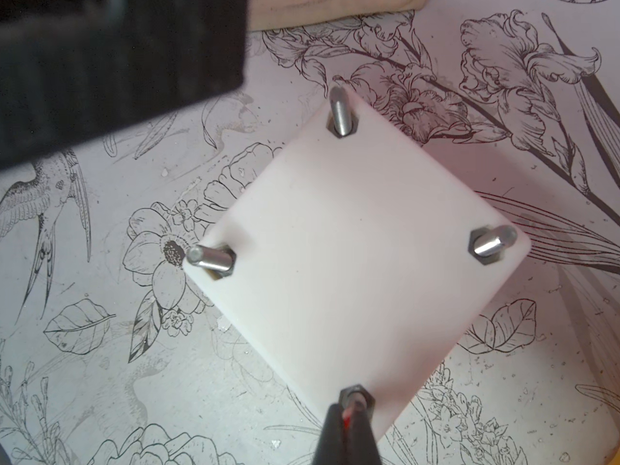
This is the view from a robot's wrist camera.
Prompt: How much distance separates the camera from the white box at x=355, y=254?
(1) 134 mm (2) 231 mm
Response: 1

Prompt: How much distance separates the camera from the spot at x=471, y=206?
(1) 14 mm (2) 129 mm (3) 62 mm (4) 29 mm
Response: 2

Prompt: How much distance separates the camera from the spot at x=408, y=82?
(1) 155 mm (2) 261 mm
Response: 2

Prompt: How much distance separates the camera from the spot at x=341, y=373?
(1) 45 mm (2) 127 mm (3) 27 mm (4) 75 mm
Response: 2

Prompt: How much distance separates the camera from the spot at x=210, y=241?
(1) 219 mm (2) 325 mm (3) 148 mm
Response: 3

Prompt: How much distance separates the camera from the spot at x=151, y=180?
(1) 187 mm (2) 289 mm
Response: 2

